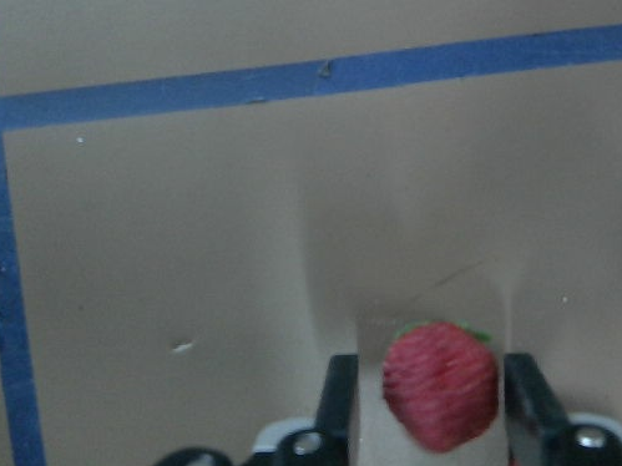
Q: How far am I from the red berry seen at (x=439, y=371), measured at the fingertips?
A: 19 mm away.
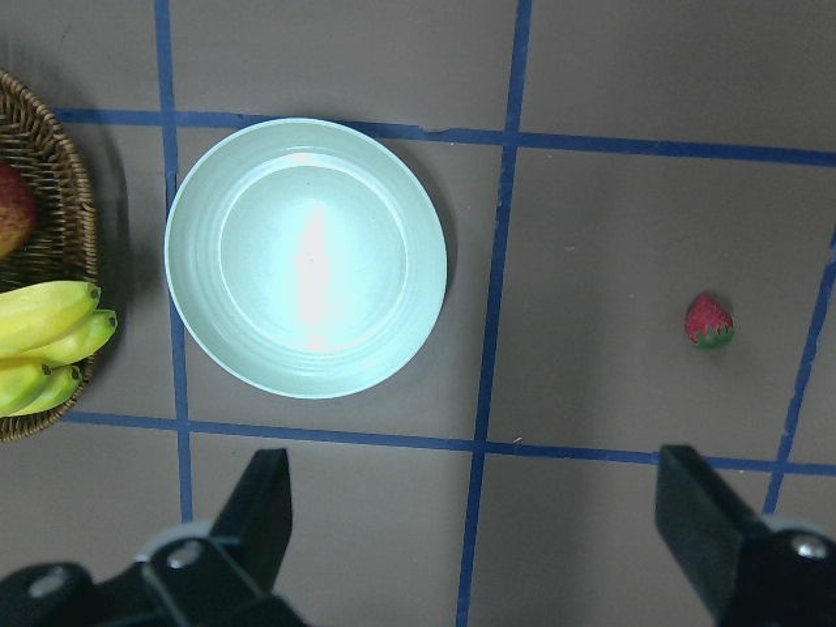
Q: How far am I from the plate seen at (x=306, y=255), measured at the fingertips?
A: 314 mm away.
